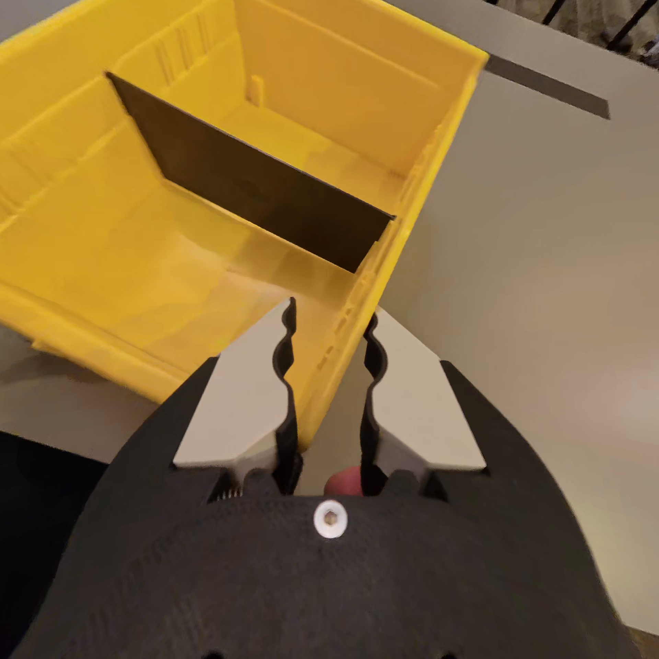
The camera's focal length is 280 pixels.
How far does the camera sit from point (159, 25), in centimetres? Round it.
~18cm
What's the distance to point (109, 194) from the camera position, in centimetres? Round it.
~20cm
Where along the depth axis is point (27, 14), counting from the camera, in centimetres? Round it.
~28cm
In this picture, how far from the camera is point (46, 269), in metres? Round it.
~0.18m
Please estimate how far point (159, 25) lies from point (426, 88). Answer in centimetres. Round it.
~19cm
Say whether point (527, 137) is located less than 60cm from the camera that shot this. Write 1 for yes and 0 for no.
1
